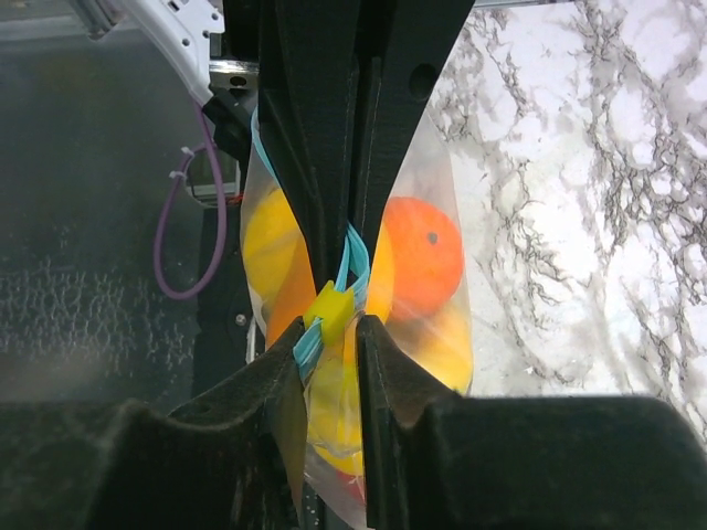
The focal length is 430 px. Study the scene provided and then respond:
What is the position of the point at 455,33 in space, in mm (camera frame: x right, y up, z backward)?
(25, 59, -109)

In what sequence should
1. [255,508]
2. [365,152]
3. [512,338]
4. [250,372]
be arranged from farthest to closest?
[512,338] → [365,152] → [250,372] → [255,508]

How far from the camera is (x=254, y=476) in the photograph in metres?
0.062

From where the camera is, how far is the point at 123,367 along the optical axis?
0.440 metres

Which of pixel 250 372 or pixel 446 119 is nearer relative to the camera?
pixel 250 372

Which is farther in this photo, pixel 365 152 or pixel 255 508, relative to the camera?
pixel 365 152

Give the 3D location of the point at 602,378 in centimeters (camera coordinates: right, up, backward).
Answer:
(23.5, -10.5, -41.0)

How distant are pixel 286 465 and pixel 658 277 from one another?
0.481 metres

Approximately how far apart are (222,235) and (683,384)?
17.74 inches

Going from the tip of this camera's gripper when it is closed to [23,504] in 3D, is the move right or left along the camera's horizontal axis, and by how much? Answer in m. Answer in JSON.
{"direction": "left", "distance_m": 0.017}

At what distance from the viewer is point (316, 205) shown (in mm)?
130

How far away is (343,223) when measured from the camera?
0.437 feet

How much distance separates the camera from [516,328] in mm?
432

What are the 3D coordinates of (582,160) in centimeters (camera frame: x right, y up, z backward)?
(26.0, 12.4, -49.5)

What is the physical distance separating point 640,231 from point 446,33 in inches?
17.72

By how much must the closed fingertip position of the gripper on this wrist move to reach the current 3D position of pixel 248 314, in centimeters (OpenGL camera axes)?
(-10.8, -2.8, -30.2)

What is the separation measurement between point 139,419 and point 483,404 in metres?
0.029

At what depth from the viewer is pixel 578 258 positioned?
1.487ft

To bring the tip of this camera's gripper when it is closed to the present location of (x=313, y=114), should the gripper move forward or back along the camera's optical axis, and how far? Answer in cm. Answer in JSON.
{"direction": "back", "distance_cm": 3.4}

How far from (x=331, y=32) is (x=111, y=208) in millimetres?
494

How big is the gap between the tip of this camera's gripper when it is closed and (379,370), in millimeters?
57

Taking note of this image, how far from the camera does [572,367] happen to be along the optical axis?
41.5 cm

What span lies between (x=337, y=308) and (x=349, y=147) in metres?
0.049

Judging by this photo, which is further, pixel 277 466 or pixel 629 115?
pixel 629 115

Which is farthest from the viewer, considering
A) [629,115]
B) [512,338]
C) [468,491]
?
[629,115]

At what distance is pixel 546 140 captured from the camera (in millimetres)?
507

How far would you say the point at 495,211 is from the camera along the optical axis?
1.571 ft
